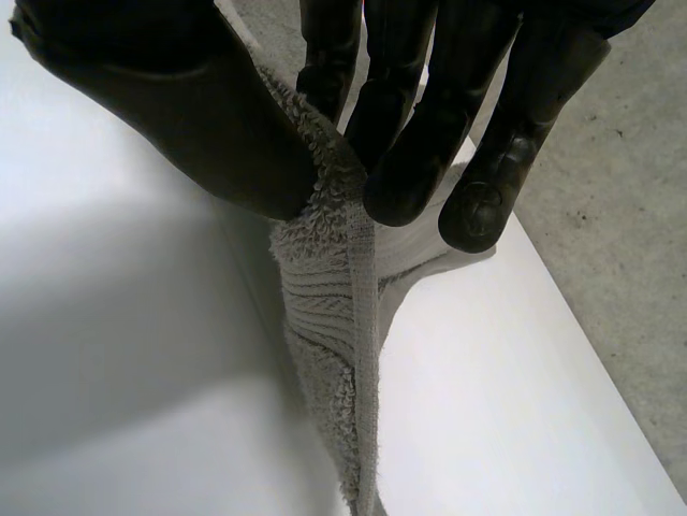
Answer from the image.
Q: Which object, the spot at pixel (250, 350) or the spot at pixel (683, 342), has more distance to the camera?
A: That's the spot at pixel (683, 342).
Q: Is the spot at pixel (543, 283) more distant from the camera than 1000 mm? Answer yes or no.
A: No
Q: Need the farther of the spot at pixel (500, 483) and the spot at pixel (590, 223) from the camera.
A: It would be the spot at pixel (590, 223).
Q: Need depth of the spot at pixel (570, 273) from the camera. No need to be exact.
A: It's 605 mm away.
Q: Is the spot at pixel (647, 309) more distant from the camera than 1000 mm? Answer yes or no.
A: No
